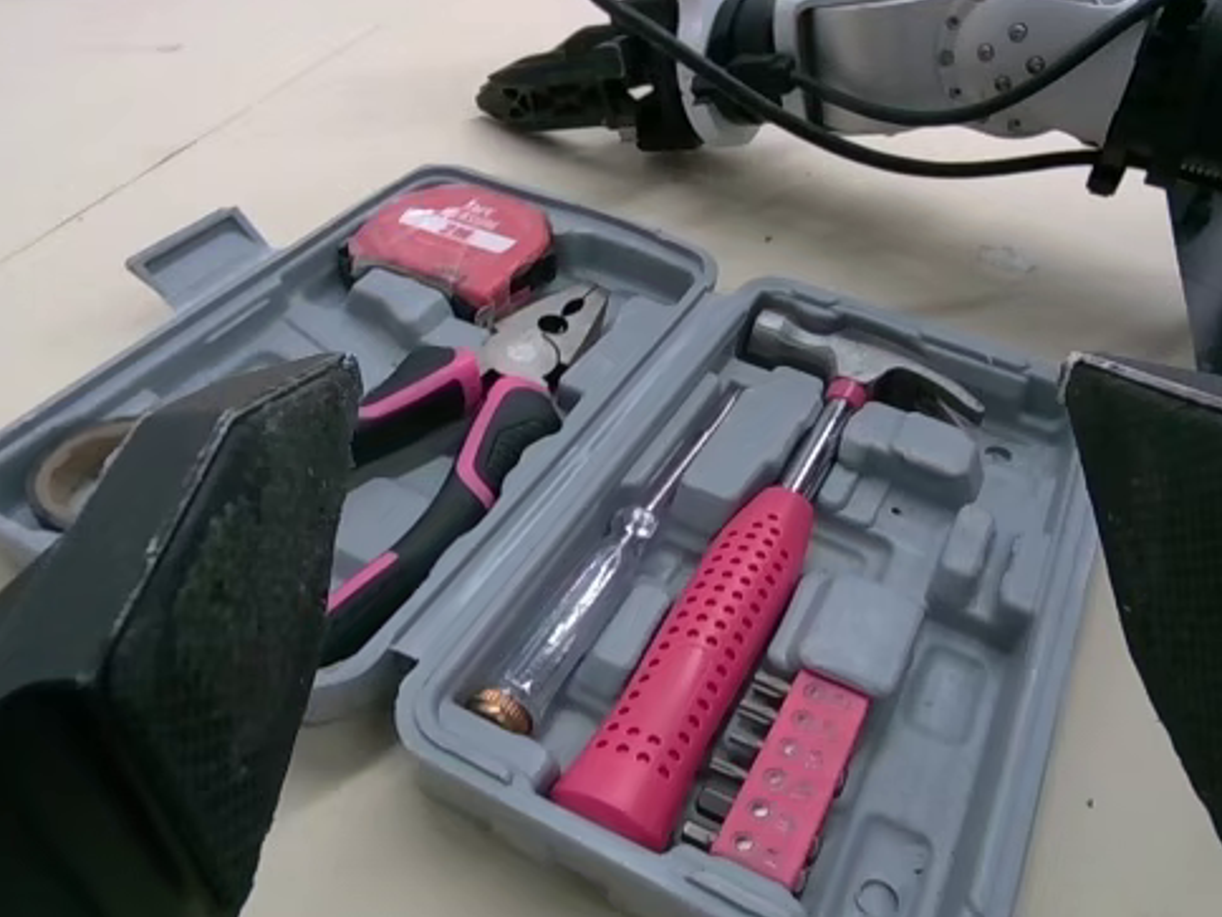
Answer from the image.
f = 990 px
Measured across, the bit strip comes to 16 millimeters.
Measured from the camera, the bit strip is 186 millimeters away.
